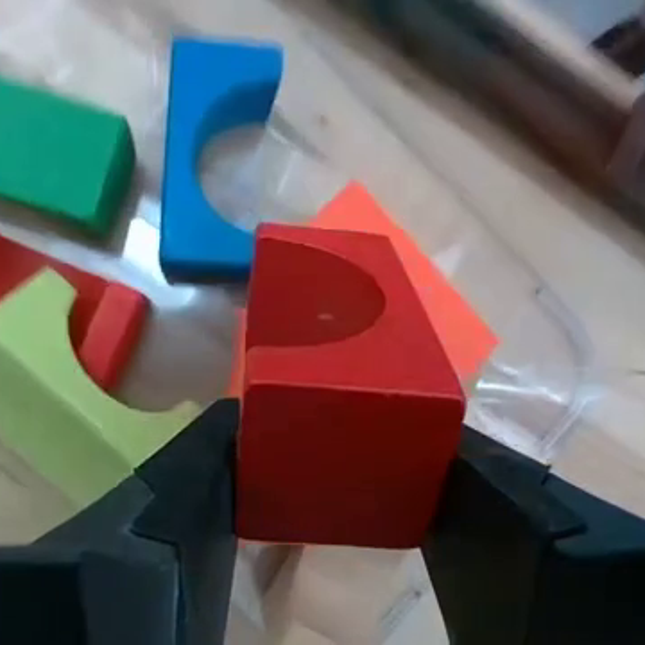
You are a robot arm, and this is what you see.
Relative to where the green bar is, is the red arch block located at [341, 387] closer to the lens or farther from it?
closer
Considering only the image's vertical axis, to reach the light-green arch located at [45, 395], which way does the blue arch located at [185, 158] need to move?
down
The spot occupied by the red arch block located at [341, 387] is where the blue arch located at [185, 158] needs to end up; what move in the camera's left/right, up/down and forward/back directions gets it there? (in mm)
32 millimetres right / 53 millimetres down / 76 millimetres back
